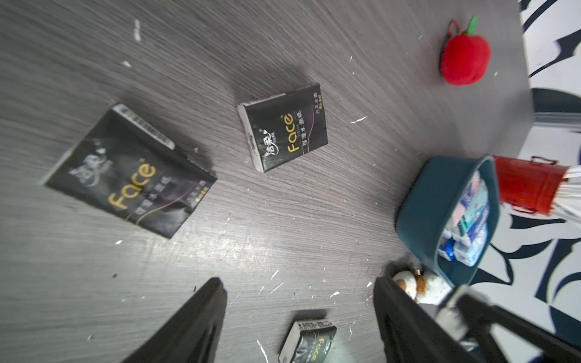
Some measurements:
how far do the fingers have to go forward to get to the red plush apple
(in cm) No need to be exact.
22 centimeters.
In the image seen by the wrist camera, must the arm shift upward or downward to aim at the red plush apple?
Up.
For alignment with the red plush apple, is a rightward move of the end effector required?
Yes.
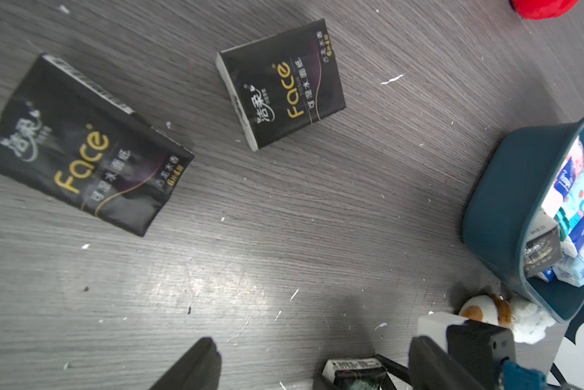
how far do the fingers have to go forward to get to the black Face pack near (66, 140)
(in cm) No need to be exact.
4 centimeters.
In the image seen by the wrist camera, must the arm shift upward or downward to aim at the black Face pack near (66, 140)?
Up.
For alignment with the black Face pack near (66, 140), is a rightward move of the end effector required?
No.
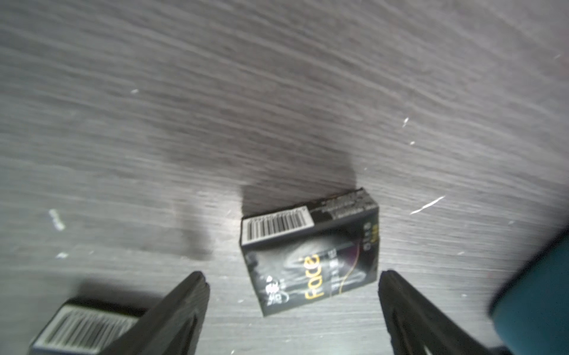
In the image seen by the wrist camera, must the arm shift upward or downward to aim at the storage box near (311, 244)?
Up.
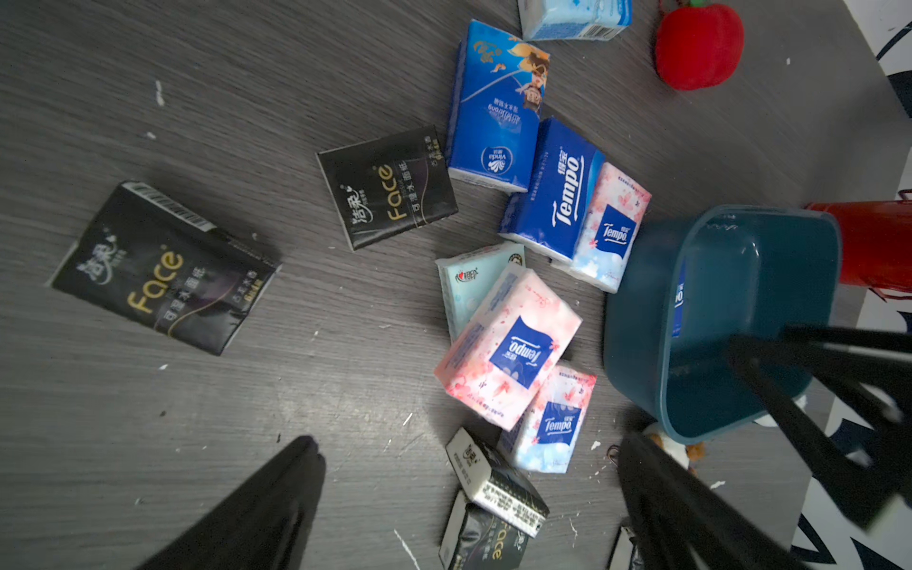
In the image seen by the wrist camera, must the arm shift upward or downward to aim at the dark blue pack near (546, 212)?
Up.
